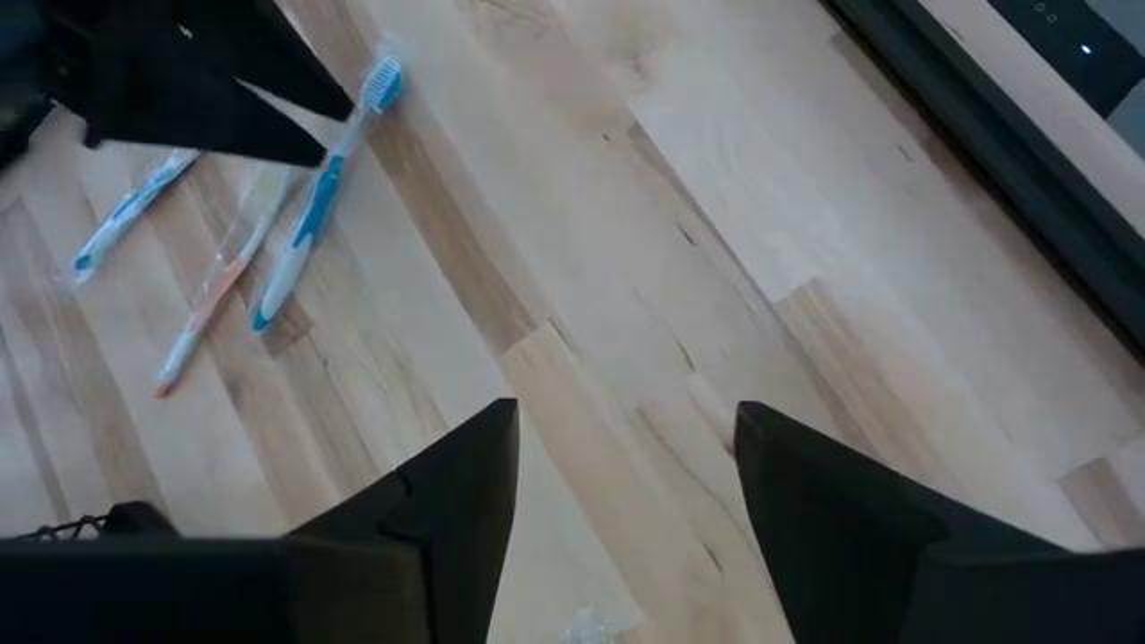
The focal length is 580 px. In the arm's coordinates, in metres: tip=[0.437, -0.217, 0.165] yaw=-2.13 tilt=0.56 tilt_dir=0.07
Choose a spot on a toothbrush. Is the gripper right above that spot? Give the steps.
Toothbrush: at (380, 92)
Spot straight below the gripper: (721, 393)
Offset right in the picture ≈ -0.185 m
Offset up in the picture ≈ 0.168 m
Picture right, in the arm's axes = (cos(yaw), sin(yaw)) = (cos(-2.13), sin(-2.13)) = (-0.531, -0.848)
Picture up, in the arm's axes = (-sin(yaw), cos(yaw)) = (0.848, -0.531)
Move = offset right × picture right + offset up × picture up = -0.185 × (-0.531, -0.848) + 0.168 × (0.848, -0.531) = (0.241, 0.068) m
Goal = tip + move = (0.437, -0.217) + (0.241, 0.068) = (0.678, -0.149) m
Distance to move = √(0.241² + 0.068²) = 0.250 m
Lined up (within 0.02 m)? 0.250 ≥ 0.02, so no
